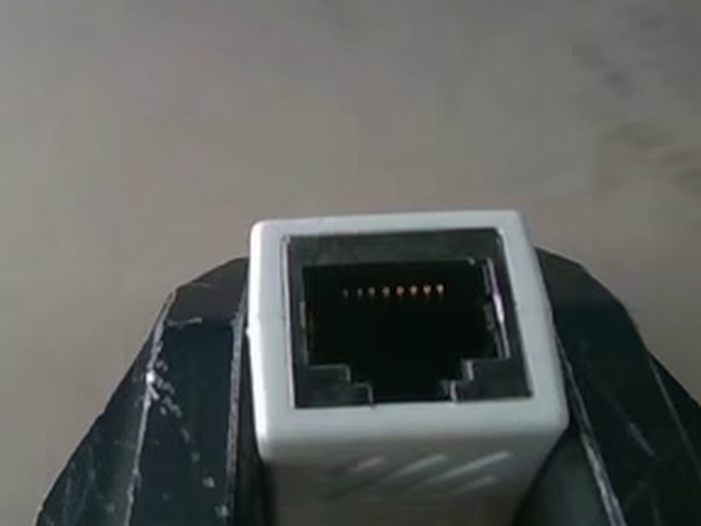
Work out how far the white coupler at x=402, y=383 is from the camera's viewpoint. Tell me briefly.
The white coupler at x=402, y=383 sits about 78 millimeters away.

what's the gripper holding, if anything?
a white ethernet adapter

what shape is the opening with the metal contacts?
it's roughly rectangular with stepped corners along the bottom edge.

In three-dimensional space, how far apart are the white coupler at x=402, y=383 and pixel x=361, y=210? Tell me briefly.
Roughly 45 millimeters in a straight line.

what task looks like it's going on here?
handling a network connector, maybe to plug it in

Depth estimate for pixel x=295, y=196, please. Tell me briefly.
Depth: 121 millimeters.

